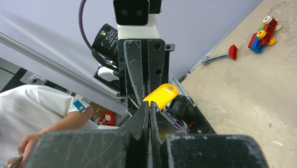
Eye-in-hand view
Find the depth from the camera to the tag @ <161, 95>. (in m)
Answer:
0.155 metres
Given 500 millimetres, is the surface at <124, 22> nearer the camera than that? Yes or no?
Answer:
yes
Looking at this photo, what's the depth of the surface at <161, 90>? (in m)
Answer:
0.158 metres
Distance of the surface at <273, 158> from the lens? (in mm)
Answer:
394 millimetres
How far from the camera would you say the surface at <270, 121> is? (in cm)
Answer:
43.8 centimetres
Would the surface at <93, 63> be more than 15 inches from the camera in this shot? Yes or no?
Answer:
yes
